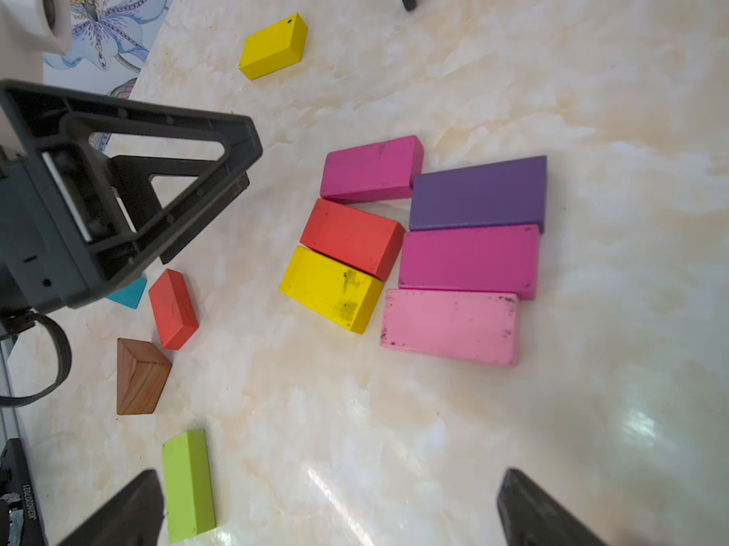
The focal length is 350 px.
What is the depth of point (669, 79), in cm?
14.5
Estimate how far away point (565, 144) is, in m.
0.16
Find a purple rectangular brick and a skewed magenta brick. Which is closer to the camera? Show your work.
Purple rectangular brick: at (479, 193), depth ≈ 16.4 cm
Skewed magenta brick: at (371, 167), depth ≈ 20.3 cm
Comparison: 16.4 < 20.3
Answer: purple rectangular brick
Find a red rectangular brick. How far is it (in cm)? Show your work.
Pixel: (353, 238)
Opposite edges: (342, 263), (364, 212)
Apparent size = √((364 − 342)² + (263 − 212)²) = 56 px
True size ≈ 3.0 cm
Depth = focal length × true size / apparent size = 350 × 3.0 / 56 = 18.8 cm
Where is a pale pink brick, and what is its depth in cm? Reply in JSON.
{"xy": [449, 325], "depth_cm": 15.8}
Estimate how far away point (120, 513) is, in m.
0.07
